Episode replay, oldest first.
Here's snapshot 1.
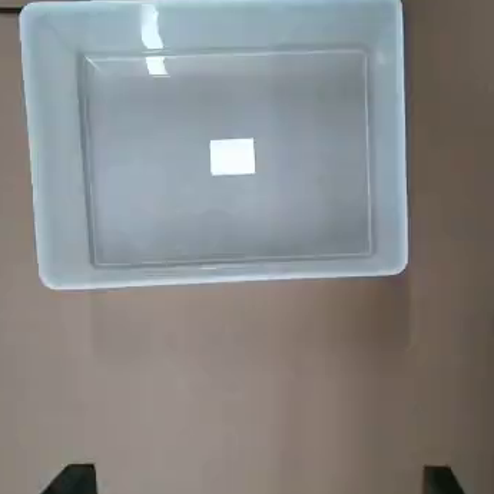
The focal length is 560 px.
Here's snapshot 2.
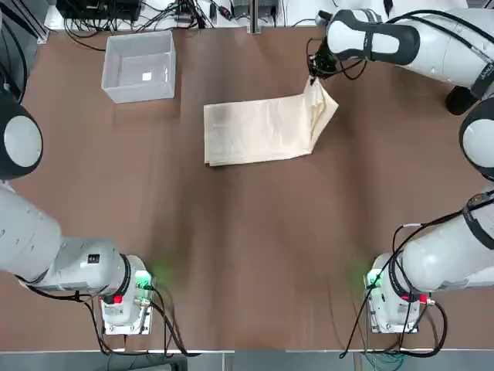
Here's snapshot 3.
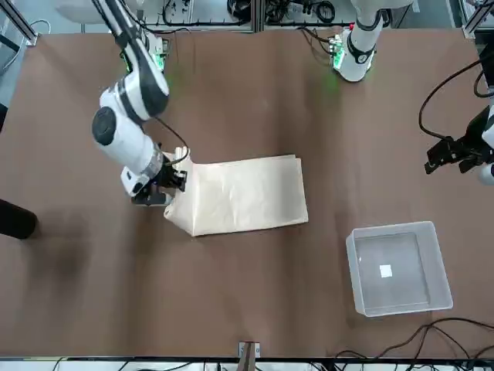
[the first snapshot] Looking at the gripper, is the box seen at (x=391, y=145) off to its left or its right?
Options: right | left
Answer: right
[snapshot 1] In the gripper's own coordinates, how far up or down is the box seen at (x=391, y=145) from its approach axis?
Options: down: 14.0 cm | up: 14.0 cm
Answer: up: 14.0 cm
